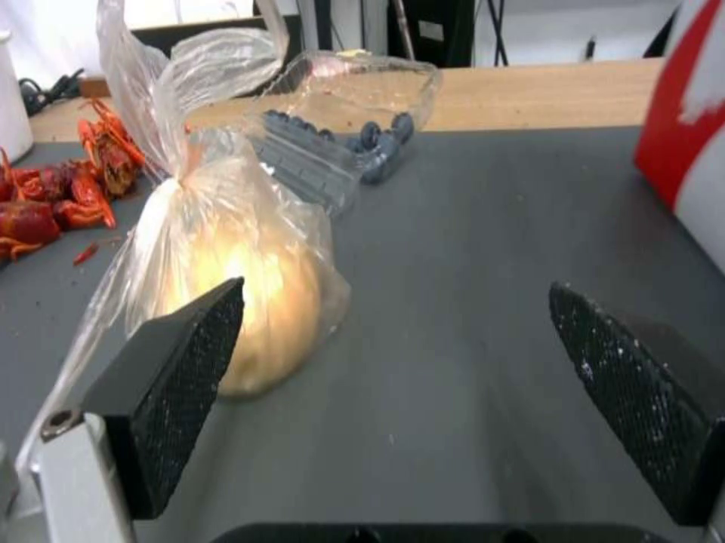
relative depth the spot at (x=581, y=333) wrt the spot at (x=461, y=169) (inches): -8
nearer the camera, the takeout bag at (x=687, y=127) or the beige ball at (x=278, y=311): beige ball
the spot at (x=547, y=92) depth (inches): 18
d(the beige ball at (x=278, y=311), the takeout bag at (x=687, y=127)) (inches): 9
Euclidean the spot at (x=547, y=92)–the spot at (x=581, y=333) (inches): 17
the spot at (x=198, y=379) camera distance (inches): 4
